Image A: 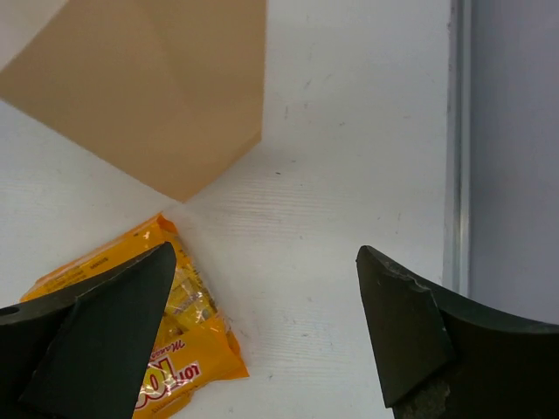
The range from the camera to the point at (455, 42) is 414 mm.
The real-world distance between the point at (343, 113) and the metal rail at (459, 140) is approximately 143 mm.
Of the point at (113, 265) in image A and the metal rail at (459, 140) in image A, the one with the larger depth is the metal rail at (459, 140) in image A.
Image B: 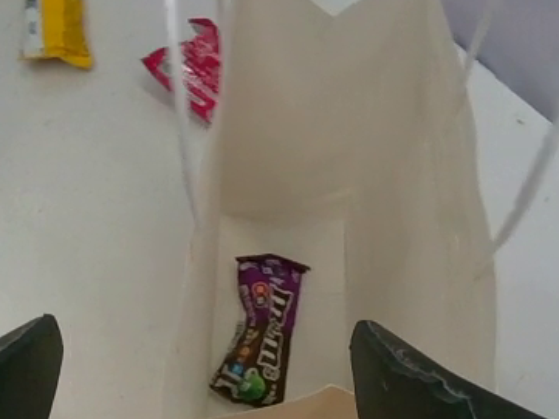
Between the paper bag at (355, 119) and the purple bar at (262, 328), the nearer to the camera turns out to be the paper bag.
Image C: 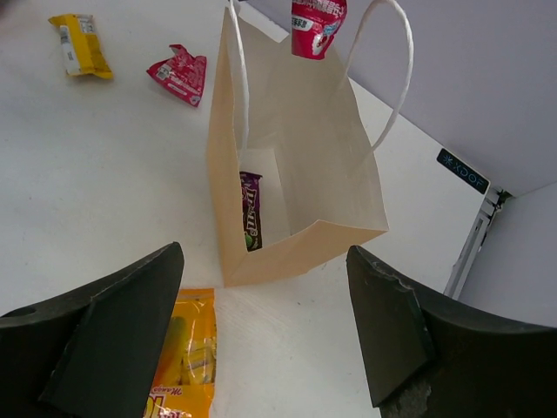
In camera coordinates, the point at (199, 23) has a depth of 603 mm.
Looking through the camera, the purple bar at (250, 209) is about 501 mm away.
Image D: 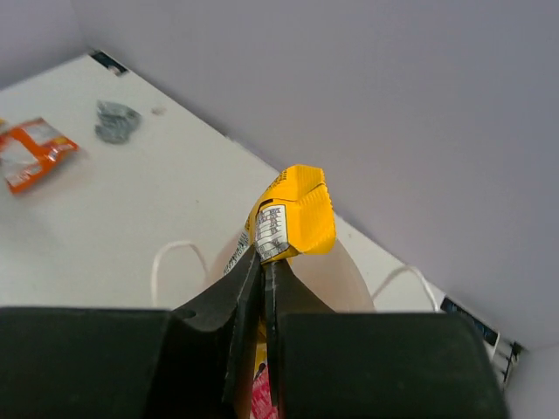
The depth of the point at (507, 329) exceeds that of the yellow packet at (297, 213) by 487 mm.
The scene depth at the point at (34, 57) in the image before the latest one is 520 mm.
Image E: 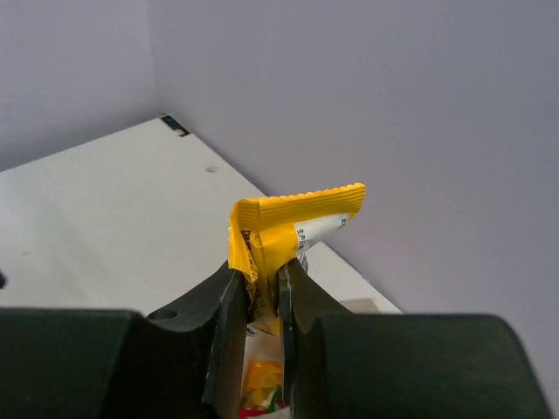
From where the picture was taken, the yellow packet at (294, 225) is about 124 mm away.
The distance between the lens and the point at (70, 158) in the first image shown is 359 mm.
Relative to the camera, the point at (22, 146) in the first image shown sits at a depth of 357 mm.
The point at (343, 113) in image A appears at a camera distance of 386 mm.
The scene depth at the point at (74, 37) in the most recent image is 755 mm.
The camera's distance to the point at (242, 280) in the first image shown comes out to 359 mm.
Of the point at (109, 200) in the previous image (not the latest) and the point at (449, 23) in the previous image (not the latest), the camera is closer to the point at (449, 23) in the previous image (not the latest).
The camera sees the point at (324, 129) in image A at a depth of 383 mm.
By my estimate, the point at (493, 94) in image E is 426 mm from the camera.
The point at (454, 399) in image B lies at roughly 93 mm from the camera.
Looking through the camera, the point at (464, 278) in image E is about 580 mm away.
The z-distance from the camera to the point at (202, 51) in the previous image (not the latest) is 653 mm.
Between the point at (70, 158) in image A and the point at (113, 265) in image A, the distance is 151 mm.
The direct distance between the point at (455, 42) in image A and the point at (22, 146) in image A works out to 509 mm.
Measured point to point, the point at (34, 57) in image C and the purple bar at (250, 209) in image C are 410 mm apart.
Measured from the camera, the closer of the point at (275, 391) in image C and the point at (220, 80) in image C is the point at (220, 80) in image C.
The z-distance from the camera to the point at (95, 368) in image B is 449 mm.
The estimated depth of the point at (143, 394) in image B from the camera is 444 mm.
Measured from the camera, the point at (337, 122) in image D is 563 mm away.
